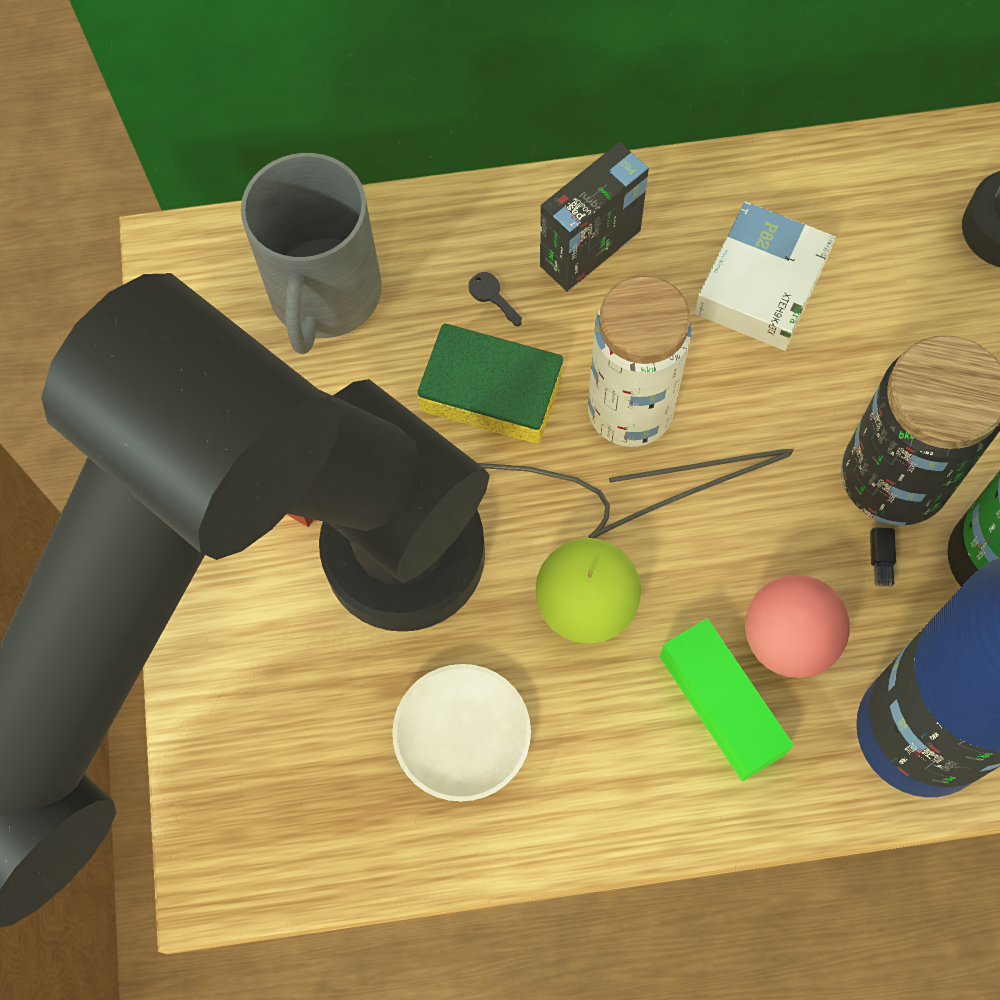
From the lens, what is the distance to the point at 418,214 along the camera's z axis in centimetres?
110.0

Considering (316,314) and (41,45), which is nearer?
(316,314)

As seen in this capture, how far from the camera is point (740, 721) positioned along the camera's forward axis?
3.038ft

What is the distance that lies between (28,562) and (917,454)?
97.0cm

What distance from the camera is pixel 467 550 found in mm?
967

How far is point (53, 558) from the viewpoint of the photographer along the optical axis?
0.644m

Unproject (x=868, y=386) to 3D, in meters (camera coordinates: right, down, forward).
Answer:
(0.264, -0.081, 1.042)

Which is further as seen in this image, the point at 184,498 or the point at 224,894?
the point at 224,894

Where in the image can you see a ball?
(797, 626)

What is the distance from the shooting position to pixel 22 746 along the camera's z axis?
0.692 m

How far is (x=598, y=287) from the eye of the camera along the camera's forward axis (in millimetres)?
1075

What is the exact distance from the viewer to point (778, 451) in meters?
1.022

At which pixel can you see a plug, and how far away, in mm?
(883, 555), 983 mm

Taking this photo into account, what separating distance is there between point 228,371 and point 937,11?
88.9cm

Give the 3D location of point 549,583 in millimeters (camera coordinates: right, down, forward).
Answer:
(32, 54, 937)

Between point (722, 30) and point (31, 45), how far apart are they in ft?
4.089

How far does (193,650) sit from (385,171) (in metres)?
0.551

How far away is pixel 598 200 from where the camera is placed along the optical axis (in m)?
1.002

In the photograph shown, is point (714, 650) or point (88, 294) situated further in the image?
point (88, 294)
